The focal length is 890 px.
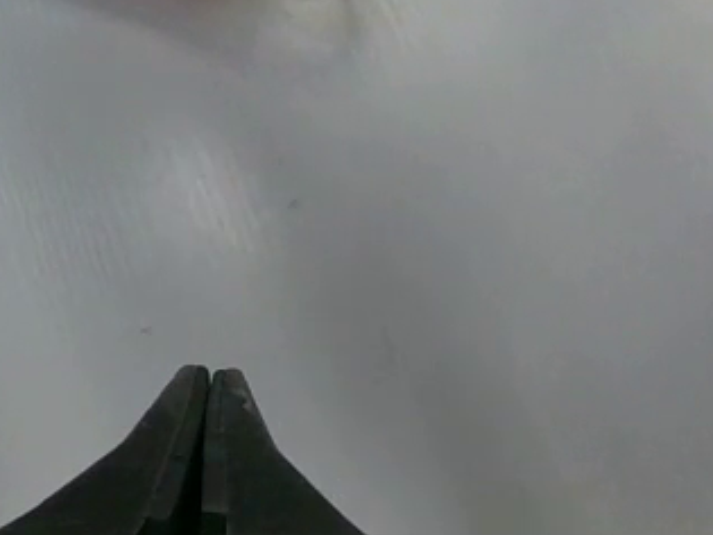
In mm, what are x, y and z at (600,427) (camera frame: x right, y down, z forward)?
(75, 50, 288)

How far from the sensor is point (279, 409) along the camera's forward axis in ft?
0.908

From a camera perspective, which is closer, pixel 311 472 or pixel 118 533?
pixel 118 533

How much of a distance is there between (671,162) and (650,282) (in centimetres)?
4.0

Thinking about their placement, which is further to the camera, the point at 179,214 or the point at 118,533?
the point at 179,214

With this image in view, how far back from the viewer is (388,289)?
0.285m

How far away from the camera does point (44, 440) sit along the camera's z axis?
26.7 centimetres

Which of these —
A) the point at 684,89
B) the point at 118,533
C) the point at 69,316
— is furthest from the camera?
the point at 684,89

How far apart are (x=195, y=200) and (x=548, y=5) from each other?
132 mm

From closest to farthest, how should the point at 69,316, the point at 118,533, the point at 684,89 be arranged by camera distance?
1. the point at 118,533
2. the point at 69,316
3. the point at 684,89

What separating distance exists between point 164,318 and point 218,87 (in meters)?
0.077

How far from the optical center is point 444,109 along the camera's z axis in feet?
0.963

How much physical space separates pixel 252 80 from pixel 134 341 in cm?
9.2

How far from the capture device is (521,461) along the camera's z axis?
0.284 meters

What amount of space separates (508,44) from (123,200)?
0.135 meters

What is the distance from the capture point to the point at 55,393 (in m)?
0.269

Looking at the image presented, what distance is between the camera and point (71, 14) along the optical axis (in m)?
0.282

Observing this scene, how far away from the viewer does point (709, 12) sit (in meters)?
0.307

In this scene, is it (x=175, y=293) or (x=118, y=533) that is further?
(x=175, y=293)

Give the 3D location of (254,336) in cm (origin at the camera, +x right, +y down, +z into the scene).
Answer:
(-3.2, 2.2, 27.8)

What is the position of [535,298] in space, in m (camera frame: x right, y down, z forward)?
(0.056, 0.010, 0.290)

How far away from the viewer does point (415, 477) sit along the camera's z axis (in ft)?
0.917

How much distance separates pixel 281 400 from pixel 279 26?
12.1 cm
